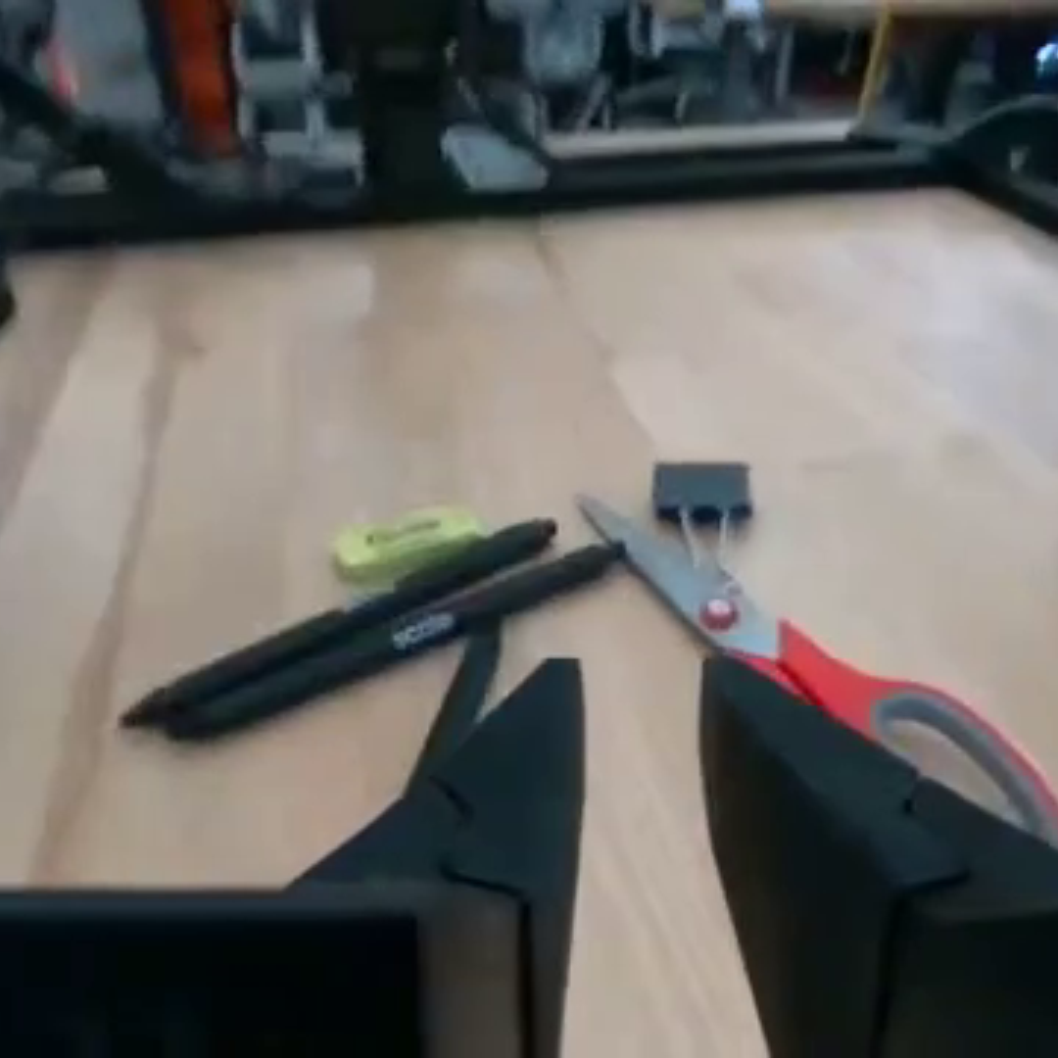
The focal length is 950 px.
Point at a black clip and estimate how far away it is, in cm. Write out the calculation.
Location: (697, 492)
Edge pixels: (656, 515), (750, 515)
Size in the image = 750 − 656 = 94 px
Physical size ≈ 3.2 cm
Distance from the camera = focal length × physical size ÷ size in the image = 950 × 3.2 ÷ 94 = 32.3 cm
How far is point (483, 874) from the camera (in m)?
0.059
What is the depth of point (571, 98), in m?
2.048
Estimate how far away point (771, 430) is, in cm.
37.7
